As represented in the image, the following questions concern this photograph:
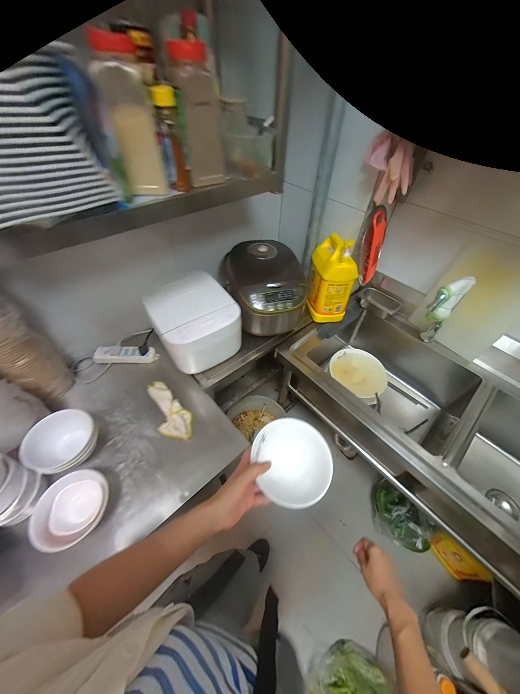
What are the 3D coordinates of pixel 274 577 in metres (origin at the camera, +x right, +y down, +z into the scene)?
(0.073, 1.151, 1.238)

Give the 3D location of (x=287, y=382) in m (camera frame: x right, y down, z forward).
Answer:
(0.120, 0.157, 1.090)

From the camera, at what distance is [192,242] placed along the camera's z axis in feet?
3.123

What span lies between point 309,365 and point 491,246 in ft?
2.339

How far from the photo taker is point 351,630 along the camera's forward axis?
106.6 centimetres

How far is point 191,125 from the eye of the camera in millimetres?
488

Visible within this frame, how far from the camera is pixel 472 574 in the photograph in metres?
1.005

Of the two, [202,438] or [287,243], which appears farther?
[287,243]

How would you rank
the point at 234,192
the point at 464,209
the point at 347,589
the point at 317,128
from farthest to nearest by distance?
the point at 347,589 → the point at 317,128 → the point at 464,209 → the point at 234,192

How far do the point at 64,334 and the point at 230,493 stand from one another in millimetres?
773

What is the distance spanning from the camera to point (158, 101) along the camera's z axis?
0.463 metres

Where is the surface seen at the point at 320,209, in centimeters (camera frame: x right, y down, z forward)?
(21.5, -49.0, 88.4)

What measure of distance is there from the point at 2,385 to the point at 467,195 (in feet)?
4.630

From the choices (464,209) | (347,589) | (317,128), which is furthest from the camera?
(347,589)

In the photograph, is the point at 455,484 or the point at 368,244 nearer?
the point at 455,484

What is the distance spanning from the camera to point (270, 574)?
124.0cm

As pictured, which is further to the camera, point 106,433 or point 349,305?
point 349,305

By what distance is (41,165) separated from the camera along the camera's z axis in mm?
342

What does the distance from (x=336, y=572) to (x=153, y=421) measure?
1.201 m

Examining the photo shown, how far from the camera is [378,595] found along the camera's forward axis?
1.362ft

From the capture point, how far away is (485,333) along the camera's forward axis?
0.901 meters

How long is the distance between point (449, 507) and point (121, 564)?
1.208 metres

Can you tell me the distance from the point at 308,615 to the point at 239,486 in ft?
4.251
